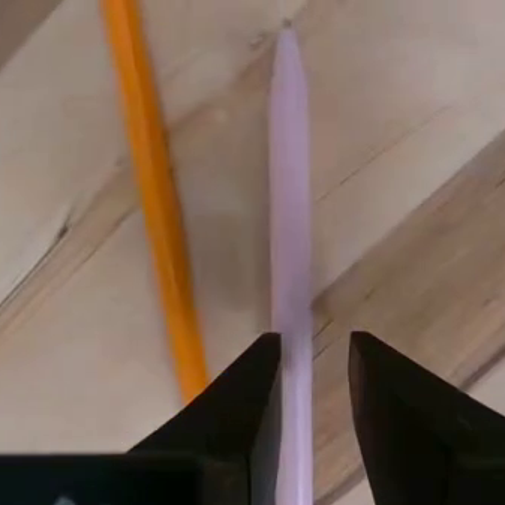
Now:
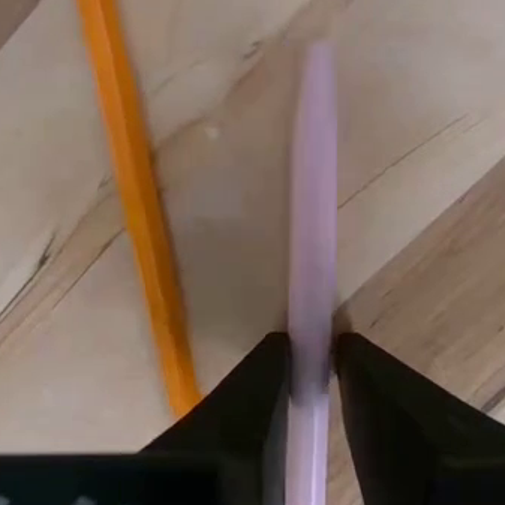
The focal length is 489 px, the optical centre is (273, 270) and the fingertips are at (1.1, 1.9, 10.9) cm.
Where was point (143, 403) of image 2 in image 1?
[151, 371]
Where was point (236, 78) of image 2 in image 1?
[244, 66]
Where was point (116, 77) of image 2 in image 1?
[136, 64]
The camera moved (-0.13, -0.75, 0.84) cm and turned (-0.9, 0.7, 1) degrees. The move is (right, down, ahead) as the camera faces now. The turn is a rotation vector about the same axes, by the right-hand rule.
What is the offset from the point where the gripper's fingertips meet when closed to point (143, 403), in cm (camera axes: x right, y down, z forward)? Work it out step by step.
In image 1: (151, 371)
Lens distortion: small
With the camera's turn undone = (151, 371) rotated by (0.9, -0.7, -1) degrees = (147, 365)
Parallax in y = 365 - 403 = -38 px
Pixels from centre = 365 - 270 = 95 px
Depth = (focal length × move down - pixels from centre × move ahead) / parallax = (489 × (-0.75) - 95 × 0.84) / (-38) = (-366.75 - 79.8) / (-38) = -446.55 / (-38) = 11.8 cm
Right of the camera = (x - centre x) × depth / focal length = (143 - 273) × 11.8 / 489 = -3.1 cm
Down from the camera = (y - centre y) × depth / focal length = (403 - 270) × 11.8 / 489 = 3.2 cm
From the fingertips = (right, down, depth) - fingertips = (-3.1, 3.2, 11.8) - (1.1, 1.9, 10.9) = (-4.2, 1.3, 0.9) cm
Would closing now pinch that exact spot? maybe
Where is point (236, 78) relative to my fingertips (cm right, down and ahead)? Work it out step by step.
In image 1: (244, 66)
Lens distortion: small
With the camera's turn undone = (244, 66) rotated by (0.9, -0.7, -1) degrees = (234, 57)
Parallax in y = 57 - 78 = -21 px
Pixels from centre = 57 - 270 = -213 px
Depth = (focal length × move down - pixels from centre × move ahead) / parallax = (489 × (-0.75) - (-213) × 0.84) / (-21) = (-366.75 - (-178.92)) / (-21) = -187.83 / (-21) = 8.9 cm
Right of the camera = (x - centre x) × depth / focal length = (236 - 273) × 8.9 / 489 = -0.7 cm
Down from the camera = (y - centre y) × depth / focal length = (78 - 270) × 8.9 / 489 = -3.5 cm
From the fingertips = (right, down, depth) - fingertips = (-0.7, -3.5, 8.9) - (1.1, 1.9, 10.9) = (-1.8, -5.4, -2.0) cm
Would closing now pinch that exact spot? no
